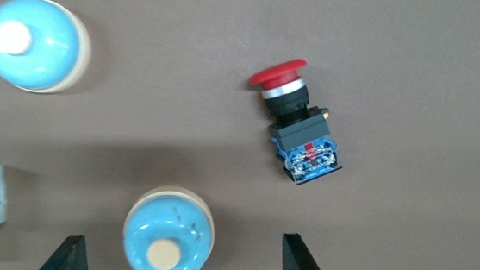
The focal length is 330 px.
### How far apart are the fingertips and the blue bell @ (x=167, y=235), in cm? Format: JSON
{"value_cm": 4.8}

